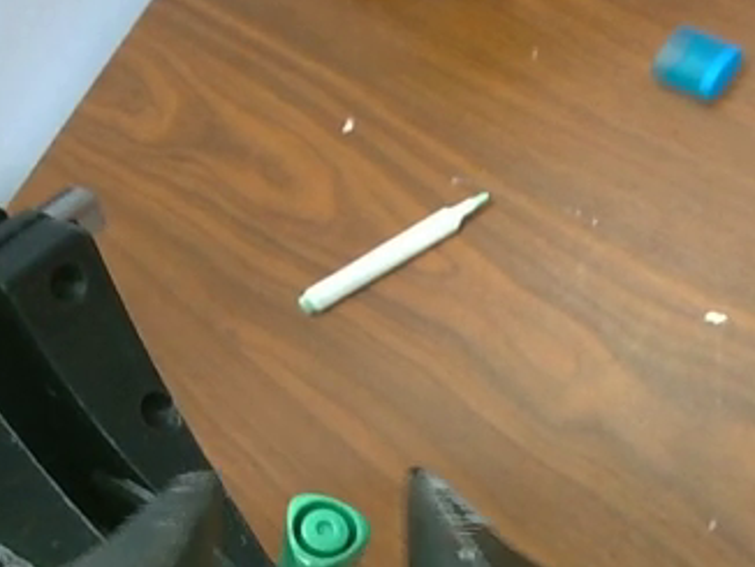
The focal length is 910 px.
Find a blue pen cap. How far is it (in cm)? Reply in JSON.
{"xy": [695, 61], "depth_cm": 40.4}
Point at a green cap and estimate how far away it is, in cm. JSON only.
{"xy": [316, 558], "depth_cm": 12.9}
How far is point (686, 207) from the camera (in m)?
0.405
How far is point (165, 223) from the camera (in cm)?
57.1
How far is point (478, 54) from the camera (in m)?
0.485
